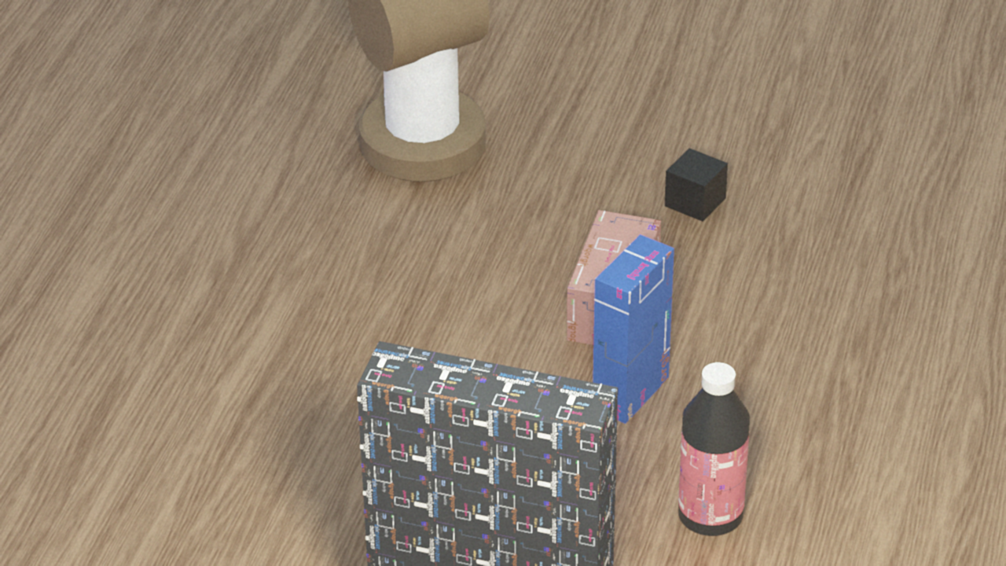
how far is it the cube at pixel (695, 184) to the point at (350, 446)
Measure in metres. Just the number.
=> 0.51
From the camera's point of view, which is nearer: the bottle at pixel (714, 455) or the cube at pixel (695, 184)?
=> bottle
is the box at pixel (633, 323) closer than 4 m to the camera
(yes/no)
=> yes
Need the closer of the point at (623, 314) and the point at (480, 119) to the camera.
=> point at (623, 314)
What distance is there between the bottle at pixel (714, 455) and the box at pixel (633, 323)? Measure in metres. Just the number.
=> 0.18
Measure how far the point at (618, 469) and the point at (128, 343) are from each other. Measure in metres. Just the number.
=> 0.53
